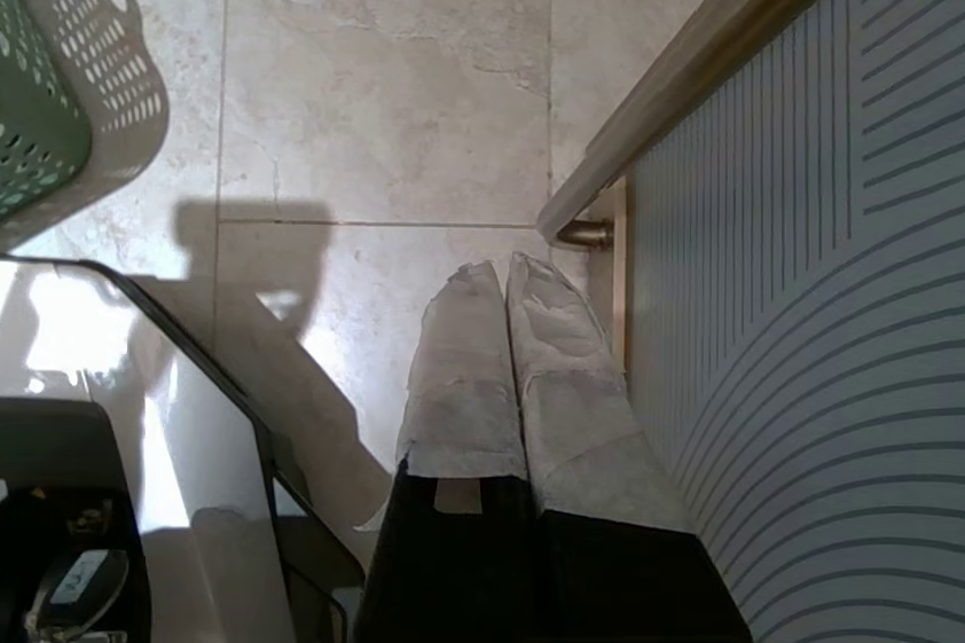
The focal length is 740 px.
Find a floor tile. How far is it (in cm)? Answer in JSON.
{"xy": [385, 52], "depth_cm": 74.0}
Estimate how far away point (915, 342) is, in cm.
26.5
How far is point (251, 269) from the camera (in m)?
0.723
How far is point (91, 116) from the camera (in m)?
0.729
